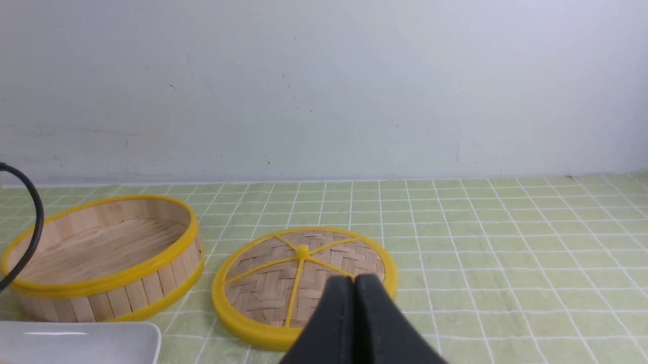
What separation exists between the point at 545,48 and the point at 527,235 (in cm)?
31.3

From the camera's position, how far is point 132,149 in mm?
882

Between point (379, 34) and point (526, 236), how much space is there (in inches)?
15.27

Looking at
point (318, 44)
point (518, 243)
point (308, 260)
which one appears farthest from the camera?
point (318, 44)

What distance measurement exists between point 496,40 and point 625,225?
1.117ft

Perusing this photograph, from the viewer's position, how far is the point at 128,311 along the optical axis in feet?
1.695

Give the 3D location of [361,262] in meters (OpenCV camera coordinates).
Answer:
(0.035, 0.089, 0.567)

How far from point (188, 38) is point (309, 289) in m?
0.501

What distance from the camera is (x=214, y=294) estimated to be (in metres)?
0.542

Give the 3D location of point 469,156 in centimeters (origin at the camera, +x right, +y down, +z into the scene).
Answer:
(24.7, -6.1, 83.6)

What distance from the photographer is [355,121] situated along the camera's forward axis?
0.820 metres

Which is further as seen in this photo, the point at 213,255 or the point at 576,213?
the point at 576,213

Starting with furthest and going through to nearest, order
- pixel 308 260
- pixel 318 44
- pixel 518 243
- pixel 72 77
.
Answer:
pixel 72 77
pixel 318 44
pixel 518 243
pixel 308 260

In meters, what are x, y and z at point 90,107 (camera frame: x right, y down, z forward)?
(-0.447, -0.152, 0.848)

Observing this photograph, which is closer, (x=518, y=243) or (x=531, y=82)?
(x=518, y=243)

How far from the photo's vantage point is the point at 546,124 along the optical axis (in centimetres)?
80.1

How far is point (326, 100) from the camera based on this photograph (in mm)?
806

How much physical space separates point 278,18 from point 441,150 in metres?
0.363

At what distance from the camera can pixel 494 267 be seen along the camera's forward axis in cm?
58.5

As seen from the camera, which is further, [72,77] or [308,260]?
[72,77]

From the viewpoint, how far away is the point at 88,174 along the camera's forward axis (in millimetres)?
916

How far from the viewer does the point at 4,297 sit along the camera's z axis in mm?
575

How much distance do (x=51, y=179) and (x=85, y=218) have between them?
35.0cm
